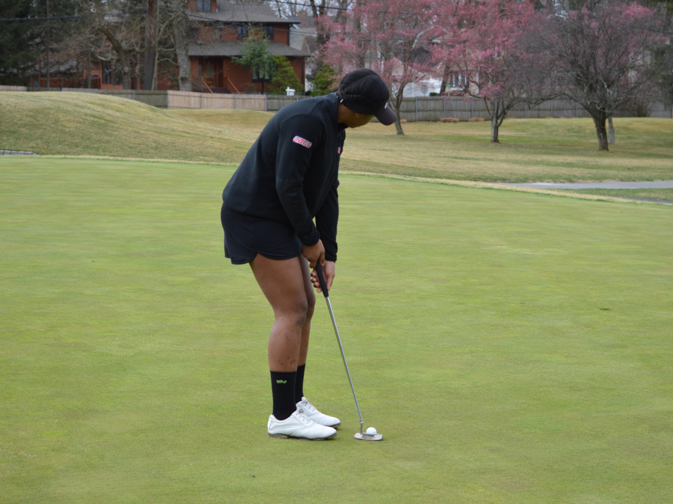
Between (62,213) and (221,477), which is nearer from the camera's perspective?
(221,477)

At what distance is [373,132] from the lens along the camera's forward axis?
53415 mm

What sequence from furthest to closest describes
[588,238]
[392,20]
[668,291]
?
[392,20] > [588,238] > [668,291]

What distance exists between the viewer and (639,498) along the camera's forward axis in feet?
10.2

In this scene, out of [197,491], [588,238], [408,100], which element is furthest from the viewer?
[408,100]

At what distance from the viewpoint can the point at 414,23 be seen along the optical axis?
1899 inches

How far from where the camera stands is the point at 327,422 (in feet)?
12.6

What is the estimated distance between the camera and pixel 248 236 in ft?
12.4

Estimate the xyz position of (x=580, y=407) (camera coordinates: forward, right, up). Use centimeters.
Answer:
(422, 128, -82)

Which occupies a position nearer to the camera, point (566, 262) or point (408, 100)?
point (566, 262)

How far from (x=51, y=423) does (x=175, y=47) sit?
54648 mm

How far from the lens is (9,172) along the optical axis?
1684 centimetres

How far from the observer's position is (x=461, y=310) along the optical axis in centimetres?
638

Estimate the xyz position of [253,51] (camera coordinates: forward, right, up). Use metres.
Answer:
(58.88, -6.00, 14.61)

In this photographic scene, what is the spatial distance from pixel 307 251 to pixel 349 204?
9.64m

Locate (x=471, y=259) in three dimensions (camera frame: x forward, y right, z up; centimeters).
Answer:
(866, 145, -8)

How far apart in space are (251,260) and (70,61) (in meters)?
68.9

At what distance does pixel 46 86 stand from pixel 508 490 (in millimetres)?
65331

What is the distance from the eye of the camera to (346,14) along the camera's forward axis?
52339mm

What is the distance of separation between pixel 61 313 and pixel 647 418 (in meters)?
4.12

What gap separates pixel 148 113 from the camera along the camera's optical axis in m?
35.0

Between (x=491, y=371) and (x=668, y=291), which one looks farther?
(x=668, y=291)

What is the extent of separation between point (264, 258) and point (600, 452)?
1.76m
